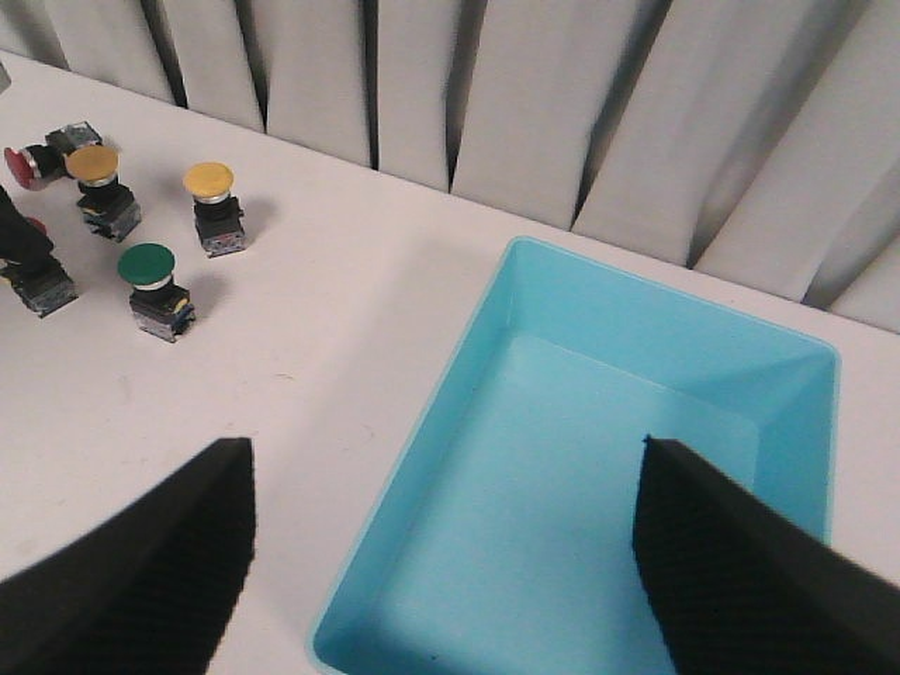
check: width of the yellow button located at (211,179) < 27 millimeters? (yes/no)

no

